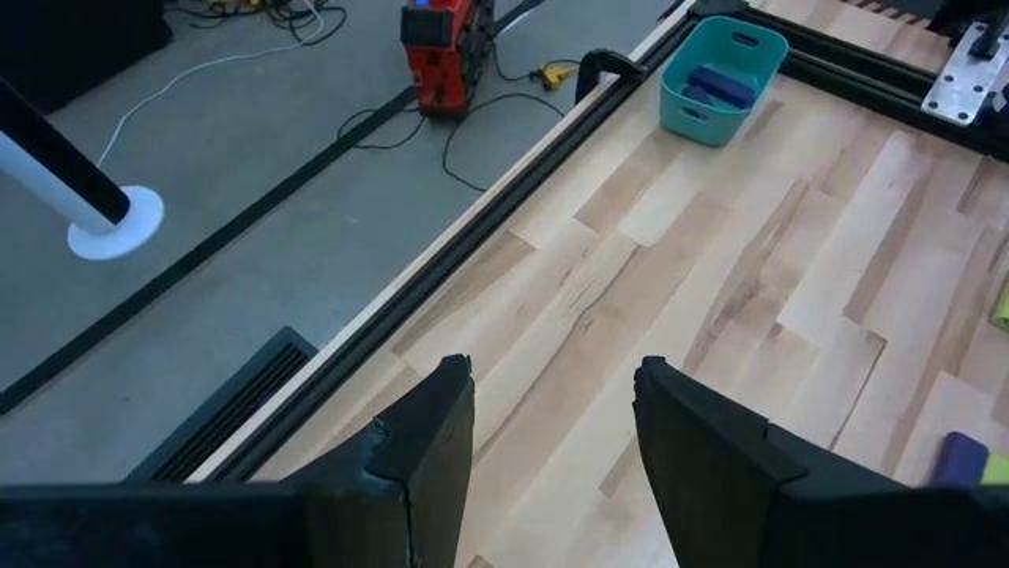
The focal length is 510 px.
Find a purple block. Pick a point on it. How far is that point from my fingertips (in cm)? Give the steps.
Where the fingertips would meet: at (556, 378), depth ≈ 11.0 cm
Purple block: at (722, 87), depth ≈ 60.6 cm
Forward = object depth − fingertip depth = 60.6 − 11.0 = 49.6 cm
Right of the fingertips ≈ 24.5 cm
Down from the fingertips ≈ -26.0 cm
Total distance = √(forward² + right² + down²) = √(49.6² + 24.5² + (-26.0)²) = 61.1 cm
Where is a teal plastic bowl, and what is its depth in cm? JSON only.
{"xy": [741, 49], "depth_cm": 61.5}
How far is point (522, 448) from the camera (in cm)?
42.6
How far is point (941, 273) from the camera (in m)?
0.486
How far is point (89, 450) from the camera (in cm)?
130.0
